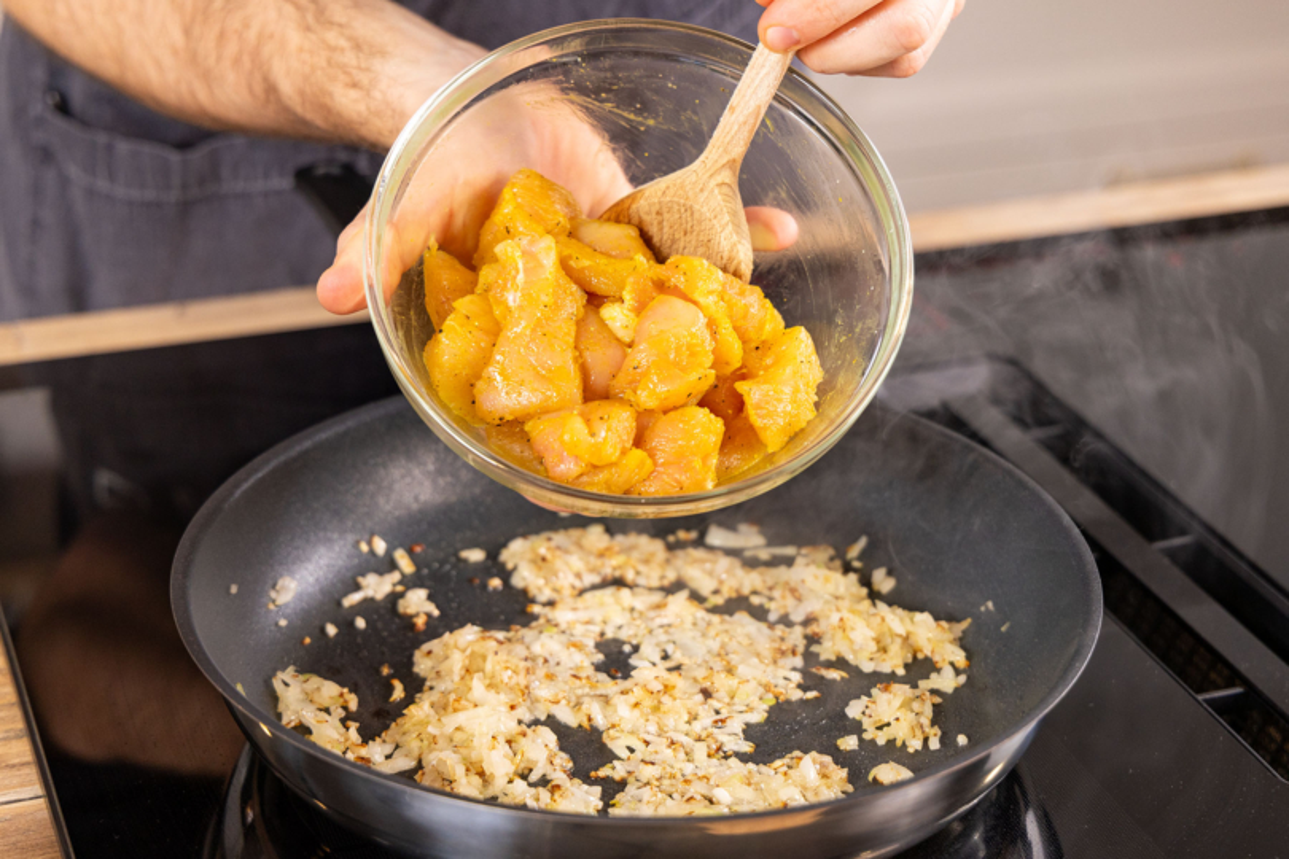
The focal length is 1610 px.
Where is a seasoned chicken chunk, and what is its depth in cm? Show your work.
Pixel: (532, 336)
Opposite edges: (525, 419), (540, 237)
Size in the image = √((540 − 525)² + (419 − 237)²) = 183 px
Real size ≈ 5.6 cm
Distance from the camera = focal length × real size / size in the image = 1610 × 5.6 / 183 = 49.3 cm
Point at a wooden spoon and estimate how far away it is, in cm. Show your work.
Pixel: (708, 182)
Opposite edges: (667, 258), (788, 51)
Size in the image = √((788 − 667)² + (258 − 51)²) = 240 px
Real size ≈ 7.9 cm
Distance from the camera = focal length × real size / size in the image = 1610 × 7.9 / 240 = 53.0 cm
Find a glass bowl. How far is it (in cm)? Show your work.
Pixel: (650, 143)
Opposite edges: (387, 158), (912, 277)
Size in the image = √((912 − 387)² + (277 − 158)²) = 538 px
Real size ≈ 18.0 cm
Distance from the camera = focal length × real size / size in the image = 1610 × 18.0 / 538 = 53.9 cm
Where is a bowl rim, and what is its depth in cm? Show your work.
Pixel: (635, 505)
Opposite edges: (368, 233), (903, 338)
Size in the image = √((903 − 368)² + (338 − 233)²) = 545 px
Real size ≈ 17.0 cm
Distance from the camera = focal length × real size / size in the image = 1610 × 17.0 / 545 = 50.2 cm
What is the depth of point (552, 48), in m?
0.528
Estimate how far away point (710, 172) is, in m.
0.524
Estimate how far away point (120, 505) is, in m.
0.613
